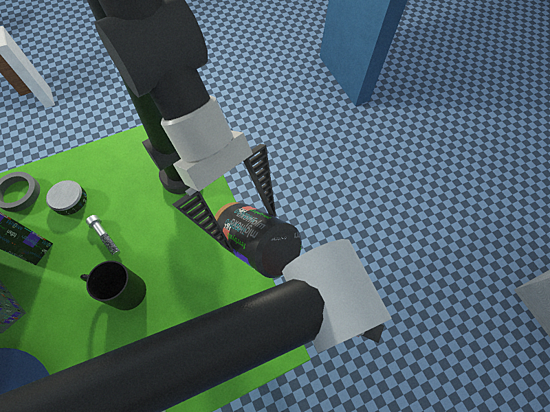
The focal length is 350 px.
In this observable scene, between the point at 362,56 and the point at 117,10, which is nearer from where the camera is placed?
the point at 117,10

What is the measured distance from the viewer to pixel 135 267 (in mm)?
815

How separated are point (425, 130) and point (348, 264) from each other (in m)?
1.915

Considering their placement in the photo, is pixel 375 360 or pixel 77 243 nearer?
pixel 77 243

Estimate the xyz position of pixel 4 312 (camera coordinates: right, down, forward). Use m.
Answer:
(-0.553, 0.219, 0.711)

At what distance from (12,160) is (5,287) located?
131.1cm

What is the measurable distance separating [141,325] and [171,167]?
36.0cm

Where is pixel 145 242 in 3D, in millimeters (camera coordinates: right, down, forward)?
(-314, 87, 842)

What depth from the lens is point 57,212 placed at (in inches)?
33.57

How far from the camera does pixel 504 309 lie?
59.48 inches

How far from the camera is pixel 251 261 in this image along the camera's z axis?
1.447 ft

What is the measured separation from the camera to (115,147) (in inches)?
37.69

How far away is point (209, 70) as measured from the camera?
82.01 inches

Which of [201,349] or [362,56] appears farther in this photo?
[362,56]

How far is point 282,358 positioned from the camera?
0.737 metres

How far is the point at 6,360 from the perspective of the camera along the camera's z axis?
711mm

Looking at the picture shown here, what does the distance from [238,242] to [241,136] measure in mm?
139

